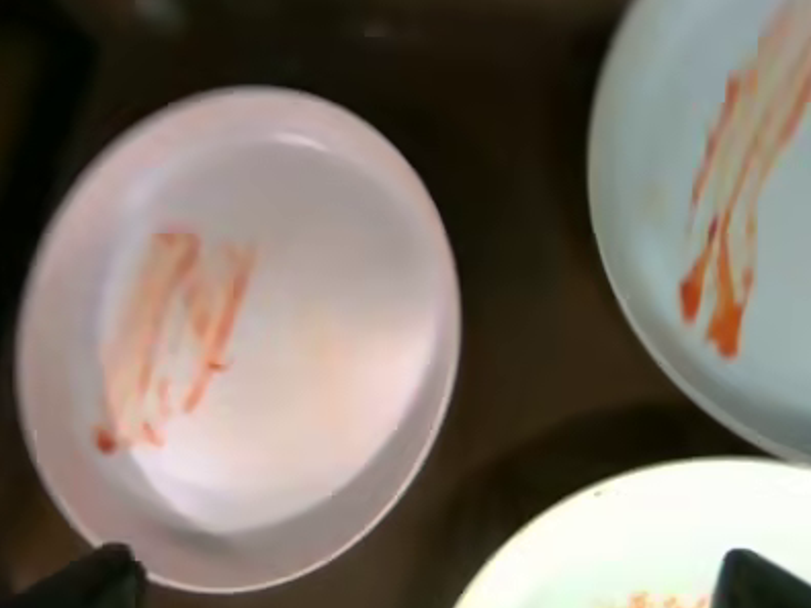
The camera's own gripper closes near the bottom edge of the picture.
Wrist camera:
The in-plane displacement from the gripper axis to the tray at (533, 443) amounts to 0.037 metres to the right and 0.058 metres down.
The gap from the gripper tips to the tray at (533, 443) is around 0.140 metres.
